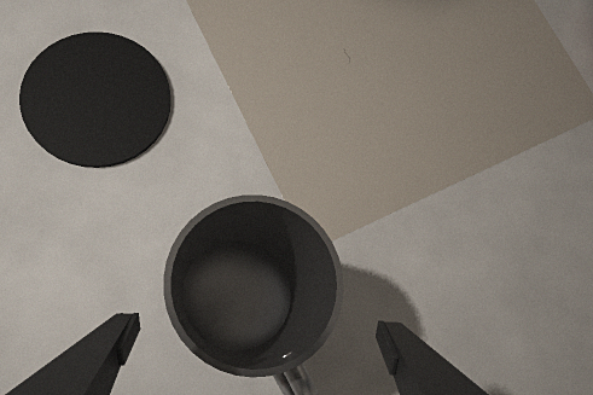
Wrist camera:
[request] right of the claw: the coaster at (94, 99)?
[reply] no
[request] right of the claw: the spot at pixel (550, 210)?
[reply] yes
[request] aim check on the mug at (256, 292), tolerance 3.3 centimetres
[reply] no
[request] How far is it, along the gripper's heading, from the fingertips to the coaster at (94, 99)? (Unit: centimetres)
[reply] 18.2 centimetres
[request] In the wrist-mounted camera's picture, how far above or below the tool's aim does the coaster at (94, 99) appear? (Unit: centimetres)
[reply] up: 4.9 centimetres
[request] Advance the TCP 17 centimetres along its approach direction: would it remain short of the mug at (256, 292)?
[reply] no
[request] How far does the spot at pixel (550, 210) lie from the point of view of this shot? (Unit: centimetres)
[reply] 31.3 centimetres
